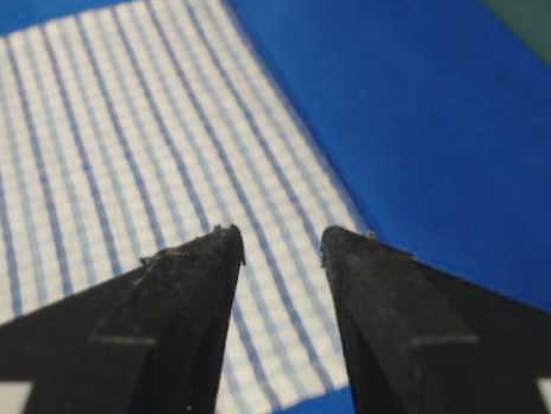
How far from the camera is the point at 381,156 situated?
46.6cm

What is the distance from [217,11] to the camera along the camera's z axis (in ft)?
1.89

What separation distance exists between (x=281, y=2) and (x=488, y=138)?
0.660ft

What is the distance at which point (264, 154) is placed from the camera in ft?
1.54

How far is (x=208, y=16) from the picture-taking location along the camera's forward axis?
575 millimetres

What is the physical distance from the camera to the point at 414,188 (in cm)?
44.7

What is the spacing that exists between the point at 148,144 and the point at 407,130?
161 millimetres

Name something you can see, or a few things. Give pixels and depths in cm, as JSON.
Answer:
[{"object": "plain blue cloth", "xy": [440, 132], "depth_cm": 47.8}]

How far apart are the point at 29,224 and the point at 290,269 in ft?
0.50

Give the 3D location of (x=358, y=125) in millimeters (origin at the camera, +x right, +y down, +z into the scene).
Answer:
(52, -51, 486)

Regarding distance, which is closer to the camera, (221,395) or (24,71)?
(221,395)

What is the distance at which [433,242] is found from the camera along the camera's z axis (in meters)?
0.42

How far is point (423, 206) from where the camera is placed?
1.436 feet

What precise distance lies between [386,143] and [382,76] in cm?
6.6

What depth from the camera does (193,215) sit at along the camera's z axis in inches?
17.25

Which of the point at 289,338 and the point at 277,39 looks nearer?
the point at 289,338

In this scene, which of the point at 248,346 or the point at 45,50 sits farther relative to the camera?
the point at 45,50

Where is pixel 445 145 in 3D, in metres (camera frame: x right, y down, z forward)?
(0.104, -0.037, 0.471)
